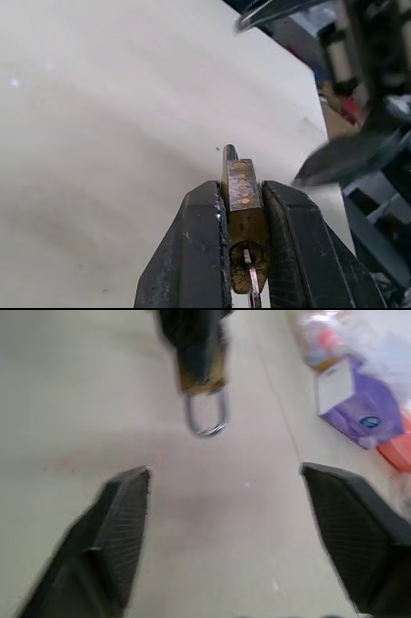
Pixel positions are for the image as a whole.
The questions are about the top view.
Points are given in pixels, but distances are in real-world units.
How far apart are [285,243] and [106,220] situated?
0.134m

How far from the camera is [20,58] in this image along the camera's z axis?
23.9 centimetres

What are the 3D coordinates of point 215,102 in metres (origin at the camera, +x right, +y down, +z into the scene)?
(0.009, -0.048, 0.365)

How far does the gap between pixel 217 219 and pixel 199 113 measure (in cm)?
26.2

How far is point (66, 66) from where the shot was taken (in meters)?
0.263

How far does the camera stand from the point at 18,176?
0.180 metres

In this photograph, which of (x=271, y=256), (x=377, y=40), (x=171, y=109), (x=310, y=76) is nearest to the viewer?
(x=271, y=256)

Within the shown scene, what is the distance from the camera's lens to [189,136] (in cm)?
29.4

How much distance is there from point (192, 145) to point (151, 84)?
6.7cm

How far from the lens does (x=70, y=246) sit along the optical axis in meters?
0.170

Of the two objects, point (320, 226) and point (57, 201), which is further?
point (57, 201)

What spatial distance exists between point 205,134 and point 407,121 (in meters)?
0.166

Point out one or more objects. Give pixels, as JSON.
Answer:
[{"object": "ring", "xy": [251, 292]}]

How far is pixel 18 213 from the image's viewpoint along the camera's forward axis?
0.547ft

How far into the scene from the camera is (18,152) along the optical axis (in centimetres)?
18.9

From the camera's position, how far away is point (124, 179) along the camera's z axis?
21.8cm

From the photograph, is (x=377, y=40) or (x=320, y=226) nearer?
(x=320, y=226)

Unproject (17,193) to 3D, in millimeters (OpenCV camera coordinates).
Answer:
(-84, 18, 173)
